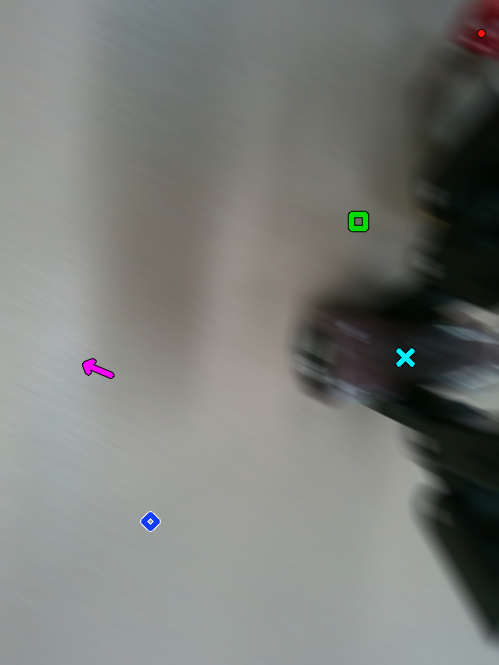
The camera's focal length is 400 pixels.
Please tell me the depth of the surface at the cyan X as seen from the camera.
5.0 in.
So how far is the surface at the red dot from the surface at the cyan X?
4.6 in.
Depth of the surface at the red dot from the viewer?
5.5 in.
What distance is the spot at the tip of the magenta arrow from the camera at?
4.9 in.
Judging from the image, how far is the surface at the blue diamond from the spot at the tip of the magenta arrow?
2.4 in.
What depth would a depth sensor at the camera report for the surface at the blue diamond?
5.5 in.
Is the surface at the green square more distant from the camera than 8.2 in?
Nope.
